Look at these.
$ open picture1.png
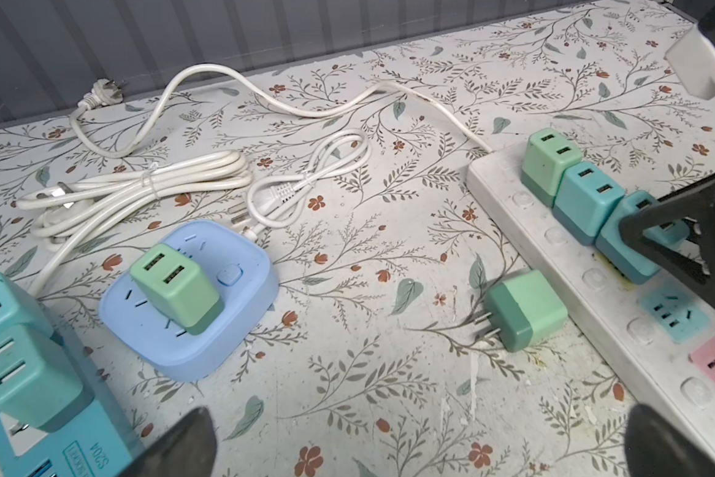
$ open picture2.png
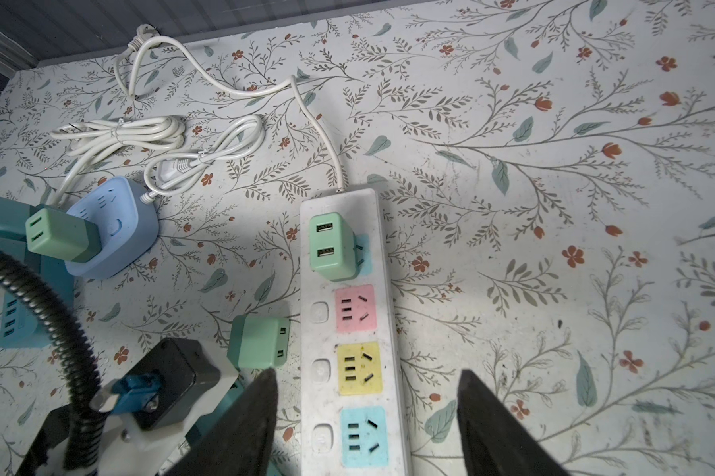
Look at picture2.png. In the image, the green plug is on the left.
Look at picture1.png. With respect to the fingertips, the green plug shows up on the left side of the frame.
